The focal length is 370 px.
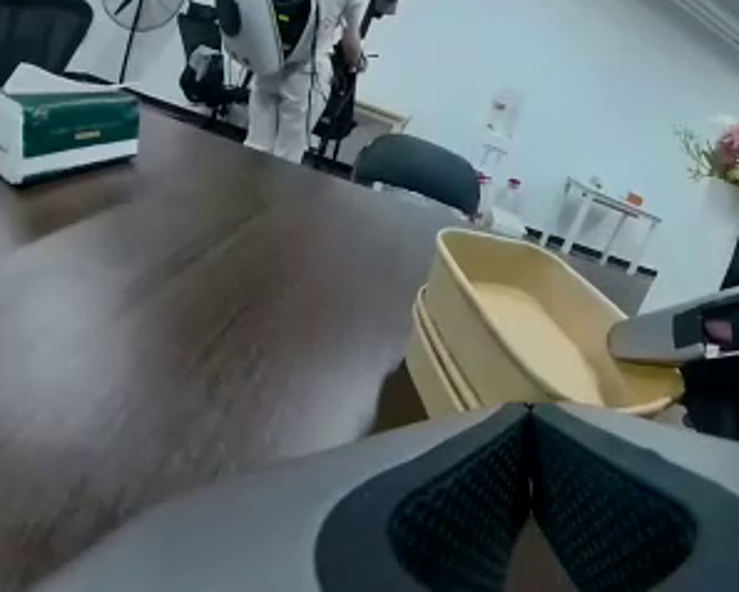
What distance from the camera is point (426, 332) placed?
0.732ft

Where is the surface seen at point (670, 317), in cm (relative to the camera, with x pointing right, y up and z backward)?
(15.1, -1.8, -15.3)

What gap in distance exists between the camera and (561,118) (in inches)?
104.91

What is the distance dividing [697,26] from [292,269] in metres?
4.177

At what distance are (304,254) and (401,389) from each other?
6.95 inches

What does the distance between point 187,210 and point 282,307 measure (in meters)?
0.167

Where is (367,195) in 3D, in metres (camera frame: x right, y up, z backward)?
(-0.008, 0.154, -0.587)

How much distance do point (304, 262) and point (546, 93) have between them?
3.146m

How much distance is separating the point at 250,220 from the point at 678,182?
394.9 centimetres

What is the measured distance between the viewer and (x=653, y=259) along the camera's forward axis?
307.8cm

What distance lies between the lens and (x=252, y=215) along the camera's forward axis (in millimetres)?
417

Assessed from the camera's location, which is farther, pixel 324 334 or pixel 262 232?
pixel 262 232

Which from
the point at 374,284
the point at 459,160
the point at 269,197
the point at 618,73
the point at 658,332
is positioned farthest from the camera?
the point at 618,73

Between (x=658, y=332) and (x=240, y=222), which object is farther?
(x=240, y=222)

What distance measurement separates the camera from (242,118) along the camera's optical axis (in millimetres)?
3087

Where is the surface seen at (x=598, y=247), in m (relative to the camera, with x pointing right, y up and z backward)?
(2.169, 0.418, -3.145)

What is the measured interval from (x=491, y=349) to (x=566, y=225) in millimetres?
3421

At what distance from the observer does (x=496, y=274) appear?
282 mm

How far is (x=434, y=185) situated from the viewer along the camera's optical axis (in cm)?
119.0

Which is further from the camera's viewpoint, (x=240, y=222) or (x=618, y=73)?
(x=618, y=73)

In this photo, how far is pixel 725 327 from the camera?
0.126 meters

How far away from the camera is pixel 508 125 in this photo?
2783 millimetres

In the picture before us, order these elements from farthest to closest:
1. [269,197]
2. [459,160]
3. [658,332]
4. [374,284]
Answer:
1. [459,160]
2. [269,197]
3. [374,284]
4. [658,332]
